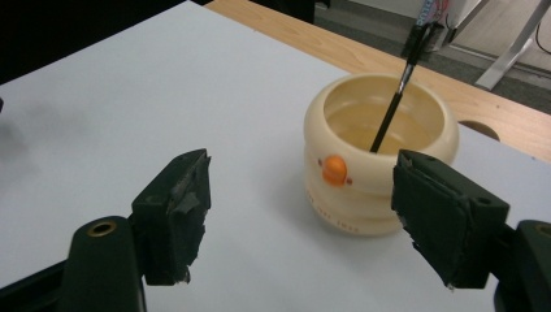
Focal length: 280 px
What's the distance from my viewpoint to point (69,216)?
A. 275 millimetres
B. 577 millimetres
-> A
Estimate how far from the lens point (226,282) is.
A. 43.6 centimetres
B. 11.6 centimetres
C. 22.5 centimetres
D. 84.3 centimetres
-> C
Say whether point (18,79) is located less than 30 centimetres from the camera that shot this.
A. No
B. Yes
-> A
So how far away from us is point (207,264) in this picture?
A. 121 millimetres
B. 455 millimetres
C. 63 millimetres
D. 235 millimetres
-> D
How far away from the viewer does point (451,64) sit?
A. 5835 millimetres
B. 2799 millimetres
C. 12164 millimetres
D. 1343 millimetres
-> D
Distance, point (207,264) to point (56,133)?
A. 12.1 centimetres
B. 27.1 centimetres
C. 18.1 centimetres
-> B
